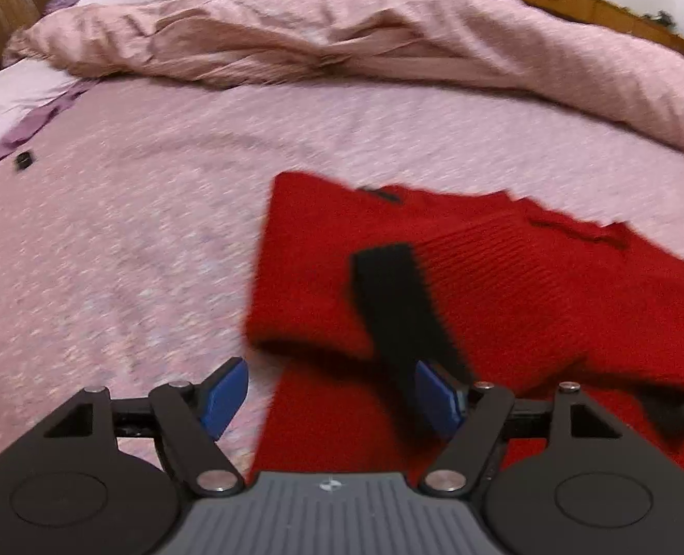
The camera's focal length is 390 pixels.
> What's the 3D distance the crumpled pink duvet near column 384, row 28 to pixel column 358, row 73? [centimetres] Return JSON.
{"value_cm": 9.1}
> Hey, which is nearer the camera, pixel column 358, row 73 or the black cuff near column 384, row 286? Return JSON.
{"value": "black cuff near column 384, row 286"}
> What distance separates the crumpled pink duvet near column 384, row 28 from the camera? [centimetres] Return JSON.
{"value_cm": 49.9}
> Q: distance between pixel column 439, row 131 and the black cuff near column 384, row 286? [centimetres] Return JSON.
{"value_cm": 32.8}
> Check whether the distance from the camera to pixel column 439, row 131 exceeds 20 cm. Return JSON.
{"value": true}
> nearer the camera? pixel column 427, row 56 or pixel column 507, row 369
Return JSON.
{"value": "pixel column 507, row 369"}
